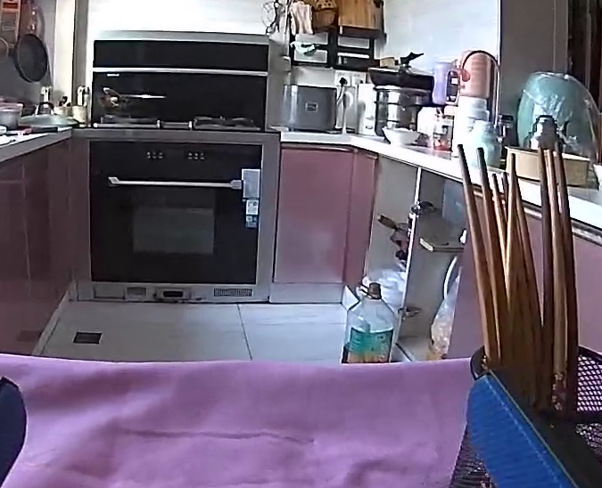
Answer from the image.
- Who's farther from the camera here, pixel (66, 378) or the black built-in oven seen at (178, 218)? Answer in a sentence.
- That would be the black built-in oven seen at (178, 218).
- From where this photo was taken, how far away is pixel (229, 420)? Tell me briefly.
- Depth: 0.38 meters.
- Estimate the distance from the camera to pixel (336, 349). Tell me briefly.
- 2.12 meters from the camera.
